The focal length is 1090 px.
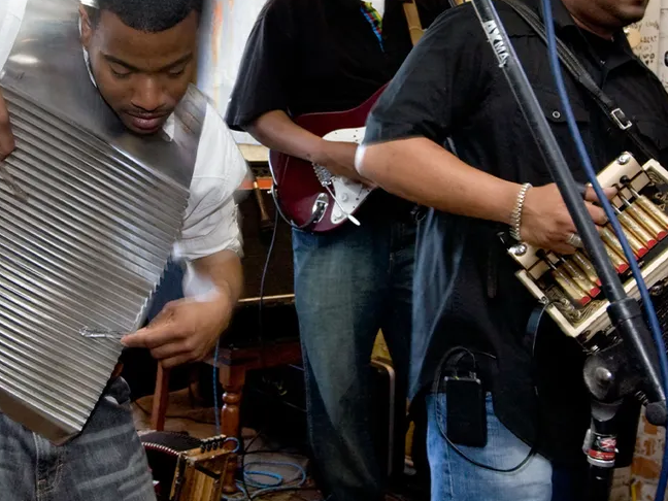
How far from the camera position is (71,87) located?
1798mm

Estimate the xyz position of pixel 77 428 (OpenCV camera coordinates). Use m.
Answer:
(-0.42, 0.29, 1.76)

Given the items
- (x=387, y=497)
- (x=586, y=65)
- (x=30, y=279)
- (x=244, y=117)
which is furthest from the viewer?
(x=387, y=497)

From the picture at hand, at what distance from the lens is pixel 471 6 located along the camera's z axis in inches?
88.0

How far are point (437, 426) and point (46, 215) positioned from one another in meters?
1.00

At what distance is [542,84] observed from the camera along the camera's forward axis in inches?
90.9

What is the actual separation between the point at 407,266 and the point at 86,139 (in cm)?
185

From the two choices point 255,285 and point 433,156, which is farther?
point 255,285

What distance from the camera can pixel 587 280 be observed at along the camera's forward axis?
2.09 meters

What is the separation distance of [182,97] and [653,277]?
3.18ft

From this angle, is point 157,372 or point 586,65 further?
point 157,372

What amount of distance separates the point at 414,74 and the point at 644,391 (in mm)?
915

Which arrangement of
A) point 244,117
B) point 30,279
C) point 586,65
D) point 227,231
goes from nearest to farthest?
point 30,279 < point 227,231 < point 586,65 < point 244,117

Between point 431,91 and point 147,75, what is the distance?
0.70 metres

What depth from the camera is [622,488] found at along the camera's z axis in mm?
4452

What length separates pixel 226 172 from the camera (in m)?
2.01

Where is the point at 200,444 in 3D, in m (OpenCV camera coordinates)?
(-0.47, 0.67, 3.76)

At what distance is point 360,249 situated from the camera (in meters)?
3.44

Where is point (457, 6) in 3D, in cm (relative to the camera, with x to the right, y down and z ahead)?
(27, -53, 239)

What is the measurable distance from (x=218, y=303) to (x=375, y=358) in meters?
3.19

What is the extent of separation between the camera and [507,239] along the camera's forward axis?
217cm

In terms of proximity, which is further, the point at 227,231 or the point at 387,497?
the point at 387,497

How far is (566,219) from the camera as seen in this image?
78.9 inches
